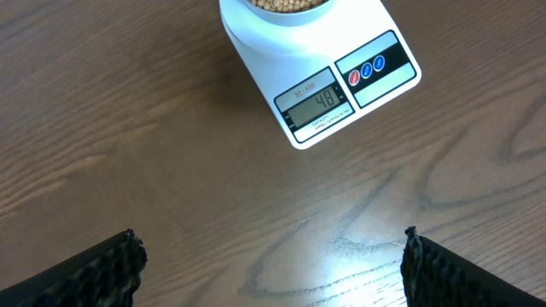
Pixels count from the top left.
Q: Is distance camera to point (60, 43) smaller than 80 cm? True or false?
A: True
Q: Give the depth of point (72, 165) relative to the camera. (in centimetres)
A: About 32.9 cm
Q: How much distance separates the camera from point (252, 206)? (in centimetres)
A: About 30.5 cm
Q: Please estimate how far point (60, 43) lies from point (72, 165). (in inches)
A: About 6.0 in
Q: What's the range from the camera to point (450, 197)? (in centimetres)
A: About 28.5 cm
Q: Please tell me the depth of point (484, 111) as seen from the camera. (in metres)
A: About 0.285 m
